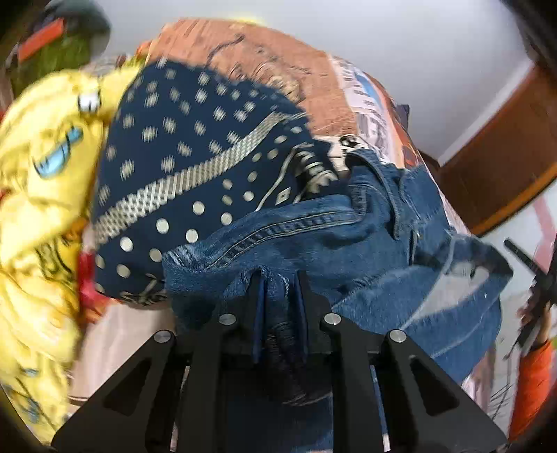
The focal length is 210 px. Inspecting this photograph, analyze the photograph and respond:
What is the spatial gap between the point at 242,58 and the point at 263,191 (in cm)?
31.4

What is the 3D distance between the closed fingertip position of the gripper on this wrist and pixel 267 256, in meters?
0.018

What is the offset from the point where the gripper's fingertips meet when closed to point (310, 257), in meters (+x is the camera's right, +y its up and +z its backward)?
(0.023, 0.011, -0.021)

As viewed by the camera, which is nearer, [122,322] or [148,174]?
[148,174]

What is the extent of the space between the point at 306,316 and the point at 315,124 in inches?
13.14

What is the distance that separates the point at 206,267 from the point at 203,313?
0.027 metres

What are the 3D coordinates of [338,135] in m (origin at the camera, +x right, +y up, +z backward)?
(0.099, 0.149, -0.326)

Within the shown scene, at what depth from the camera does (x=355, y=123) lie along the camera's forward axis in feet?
1.107

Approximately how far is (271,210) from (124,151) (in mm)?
110

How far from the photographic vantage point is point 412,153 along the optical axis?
46.3 cm

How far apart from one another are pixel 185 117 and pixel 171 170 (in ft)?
0.179

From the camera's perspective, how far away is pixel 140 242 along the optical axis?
10.4cm

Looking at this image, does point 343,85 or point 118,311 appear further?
point 343,85

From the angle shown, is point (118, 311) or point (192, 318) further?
point (118, 311)

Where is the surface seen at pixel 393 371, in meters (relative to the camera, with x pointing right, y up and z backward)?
(0.037, -0.048, -0.050)

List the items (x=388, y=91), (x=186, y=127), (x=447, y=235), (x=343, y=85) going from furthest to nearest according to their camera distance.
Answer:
(x=388, y=91) → (x=343, y=85) → (x=447, y=235) → (x=186, y=127)

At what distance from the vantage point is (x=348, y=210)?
150 mm

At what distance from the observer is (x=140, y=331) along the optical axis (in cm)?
15.7

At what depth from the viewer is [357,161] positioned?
217 millimetres

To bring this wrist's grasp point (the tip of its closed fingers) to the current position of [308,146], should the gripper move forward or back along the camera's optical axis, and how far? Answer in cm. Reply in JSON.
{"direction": "forward", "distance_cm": 3.4}

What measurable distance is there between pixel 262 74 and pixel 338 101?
0.159 meters

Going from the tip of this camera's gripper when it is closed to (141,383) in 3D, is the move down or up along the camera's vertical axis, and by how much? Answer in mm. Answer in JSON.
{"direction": "down", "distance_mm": 17}

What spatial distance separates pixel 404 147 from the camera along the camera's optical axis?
0.450 m

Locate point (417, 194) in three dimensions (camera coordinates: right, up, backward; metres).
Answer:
(0.196, 0.042, -0.254)

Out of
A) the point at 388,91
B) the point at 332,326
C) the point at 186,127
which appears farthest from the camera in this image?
the point at 388,91

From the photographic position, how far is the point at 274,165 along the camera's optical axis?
166mm

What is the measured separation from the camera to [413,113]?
127.3cm
